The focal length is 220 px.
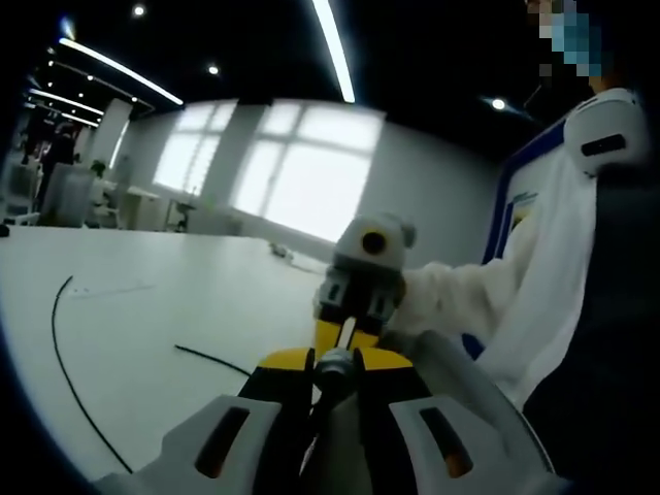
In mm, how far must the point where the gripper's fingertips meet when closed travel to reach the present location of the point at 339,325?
61

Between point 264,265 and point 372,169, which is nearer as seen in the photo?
point 264,265

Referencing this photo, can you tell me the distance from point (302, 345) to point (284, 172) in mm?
2403

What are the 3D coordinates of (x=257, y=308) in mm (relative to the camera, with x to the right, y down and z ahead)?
(-240, 190, 647)

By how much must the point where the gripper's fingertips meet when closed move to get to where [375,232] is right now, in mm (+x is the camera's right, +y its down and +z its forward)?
(41, -75, 107)

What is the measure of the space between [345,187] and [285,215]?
2.608 feet

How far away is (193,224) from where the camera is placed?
1324 mm

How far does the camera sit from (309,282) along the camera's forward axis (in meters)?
1.201

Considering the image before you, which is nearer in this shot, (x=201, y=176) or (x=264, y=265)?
(x=264, y=265)

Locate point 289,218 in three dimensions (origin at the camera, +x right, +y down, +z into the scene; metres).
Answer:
(-0.521, -0.368, 2.561)

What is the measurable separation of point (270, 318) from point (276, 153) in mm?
2466

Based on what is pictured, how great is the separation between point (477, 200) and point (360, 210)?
142.9 cm

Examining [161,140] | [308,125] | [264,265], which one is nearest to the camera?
[264,265]

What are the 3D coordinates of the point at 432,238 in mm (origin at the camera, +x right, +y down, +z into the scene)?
(1100, -112, 2235)

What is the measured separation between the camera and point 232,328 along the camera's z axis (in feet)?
1.593

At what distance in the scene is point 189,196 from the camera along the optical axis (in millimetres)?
2754

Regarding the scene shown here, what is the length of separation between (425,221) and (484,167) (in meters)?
1.100

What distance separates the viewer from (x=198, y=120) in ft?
8.935

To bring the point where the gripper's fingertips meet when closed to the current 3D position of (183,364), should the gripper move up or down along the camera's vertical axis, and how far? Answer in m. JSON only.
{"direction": "down", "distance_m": 0.154}

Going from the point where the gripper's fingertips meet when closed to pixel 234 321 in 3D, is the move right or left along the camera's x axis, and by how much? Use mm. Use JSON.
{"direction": "left", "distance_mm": 267}

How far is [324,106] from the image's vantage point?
7.967ft

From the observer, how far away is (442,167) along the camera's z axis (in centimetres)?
218.1

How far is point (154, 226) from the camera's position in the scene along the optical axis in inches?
94.94

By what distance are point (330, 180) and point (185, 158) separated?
2.530m

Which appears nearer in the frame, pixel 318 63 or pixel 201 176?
pixel 318 63

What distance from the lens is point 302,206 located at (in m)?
2.528

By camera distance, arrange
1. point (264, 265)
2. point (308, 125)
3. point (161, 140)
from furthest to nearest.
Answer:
point (161, 140)
point (308, 125)
point (264, 265)
